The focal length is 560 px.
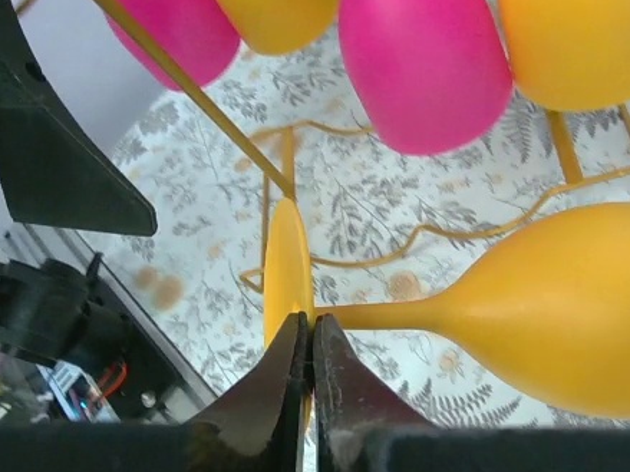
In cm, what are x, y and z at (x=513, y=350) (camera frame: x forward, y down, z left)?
(17.5, 3.6, -6.2)

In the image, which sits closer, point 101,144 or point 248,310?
point 248,310

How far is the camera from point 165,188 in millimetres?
669

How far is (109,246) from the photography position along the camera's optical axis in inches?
26.16

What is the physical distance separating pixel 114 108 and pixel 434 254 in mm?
532

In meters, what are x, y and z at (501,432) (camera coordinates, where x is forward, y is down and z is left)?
(0.033, 0.012, -0.011)

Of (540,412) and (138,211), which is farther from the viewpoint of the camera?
(540,412)

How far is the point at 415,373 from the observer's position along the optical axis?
17.29 inches

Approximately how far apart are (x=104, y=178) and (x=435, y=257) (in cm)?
31.9

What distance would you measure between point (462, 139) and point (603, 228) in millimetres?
134

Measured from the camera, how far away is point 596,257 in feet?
0.564

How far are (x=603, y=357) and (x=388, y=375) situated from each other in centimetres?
29.3

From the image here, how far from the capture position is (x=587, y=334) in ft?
0.545

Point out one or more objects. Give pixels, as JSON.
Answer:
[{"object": "wine glass rack", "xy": [195, 93]}]

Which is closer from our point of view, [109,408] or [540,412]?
[540,412]

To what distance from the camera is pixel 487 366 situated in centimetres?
18.5

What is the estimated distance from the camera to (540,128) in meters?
0.492

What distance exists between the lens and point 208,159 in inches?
25.93
